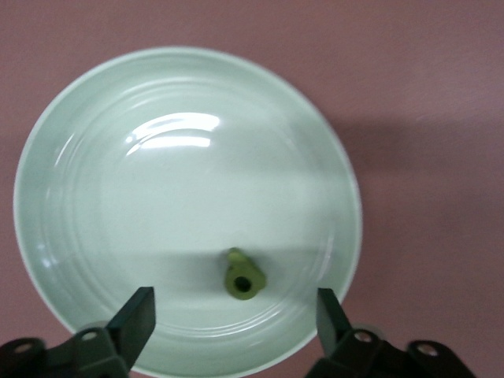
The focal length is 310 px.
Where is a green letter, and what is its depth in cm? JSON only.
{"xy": [242, 276], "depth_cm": 19.9}
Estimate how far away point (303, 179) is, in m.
0.18
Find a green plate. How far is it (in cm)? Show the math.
Position in the image: (94, 157)
Opposite edges: (13, 212), (361, 212)
Span in the image = 361 - 13 = 348 px
Real span ≈ 19.9 cm
Depth = focal length · real span / span in the image = 310 · 19.9 / 348 = 17.7 cm
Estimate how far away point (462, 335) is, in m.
0.21
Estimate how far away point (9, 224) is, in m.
0.21
